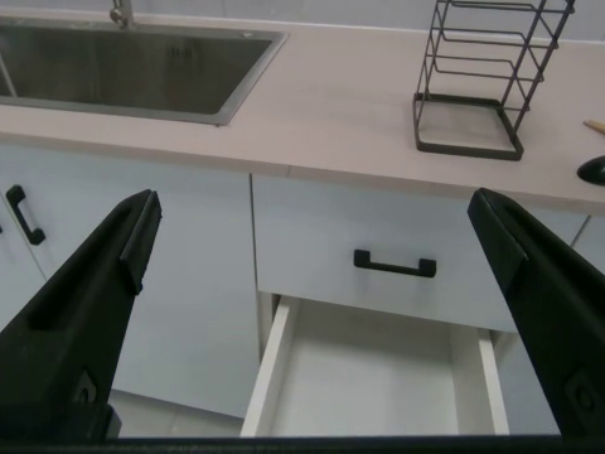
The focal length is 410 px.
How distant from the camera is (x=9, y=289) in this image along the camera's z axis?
73.5 cm

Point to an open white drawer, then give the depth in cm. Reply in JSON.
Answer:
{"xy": [376, 366], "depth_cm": 72.6}

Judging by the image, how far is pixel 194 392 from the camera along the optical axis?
843 millimetres

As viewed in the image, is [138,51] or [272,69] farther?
[138,51]

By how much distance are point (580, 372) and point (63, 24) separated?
1.097 metres

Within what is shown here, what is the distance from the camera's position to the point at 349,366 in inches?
28.48

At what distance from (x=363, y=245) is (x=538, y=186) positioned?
203mm

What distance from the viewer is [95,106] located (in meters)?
0.559

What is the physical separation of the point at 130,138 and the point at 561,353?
19.70 inches

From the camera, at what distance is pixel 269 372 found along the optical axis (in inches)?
22.48

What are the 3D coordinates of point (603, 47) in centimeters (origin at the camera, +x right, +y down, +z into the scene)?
(61.3, -36.7, 87.9)

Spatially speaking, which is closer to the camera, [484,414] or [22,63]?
[484,414]

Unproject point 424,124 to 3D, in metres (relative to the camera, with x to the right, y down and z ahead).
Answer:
(0.155, -0.132, 0.544)

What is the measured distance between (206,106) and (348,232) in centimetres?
26.9

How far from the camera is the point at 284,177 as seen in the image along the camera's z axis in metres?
0.467

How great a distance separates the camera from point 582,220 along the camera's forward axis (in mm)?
463

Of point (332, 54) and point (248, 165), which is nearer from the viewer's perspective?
point (248, 165)

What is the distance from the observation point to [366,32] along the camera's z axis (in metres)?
0.893
